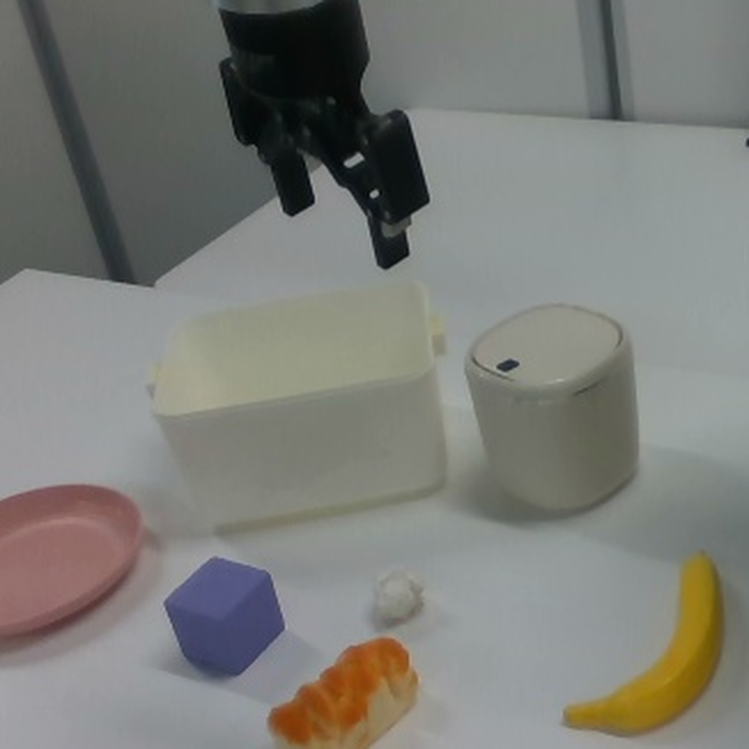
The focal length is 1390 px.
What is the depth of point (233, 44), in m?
0.761
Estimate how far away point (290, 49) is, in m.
0.744
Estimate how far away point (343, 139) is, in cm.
78.7
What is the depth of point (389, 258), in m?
0.834
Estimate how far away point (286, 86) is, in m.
0.758
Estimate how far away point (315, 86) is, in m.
0.761
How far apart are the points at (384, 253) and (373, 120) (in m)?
0.091
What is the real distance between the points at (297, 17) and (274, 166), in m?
0.142
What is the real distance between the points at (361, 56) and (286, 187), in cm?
13.1
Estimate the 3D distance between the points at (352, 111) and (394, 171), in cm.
4.3
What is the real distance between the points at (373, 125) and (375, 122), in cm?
0.3
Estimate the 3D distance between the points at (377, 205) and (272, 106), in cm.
9.0
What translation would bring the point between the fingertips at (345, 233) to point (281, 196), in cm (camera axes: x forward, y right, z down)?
0.8, -4.2, -2.4
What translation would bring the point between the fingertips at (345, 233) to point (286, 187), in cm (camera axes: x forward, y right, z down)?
0.6, -3.8, -3.0
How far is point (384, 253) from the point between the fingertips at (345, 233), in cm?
5.1
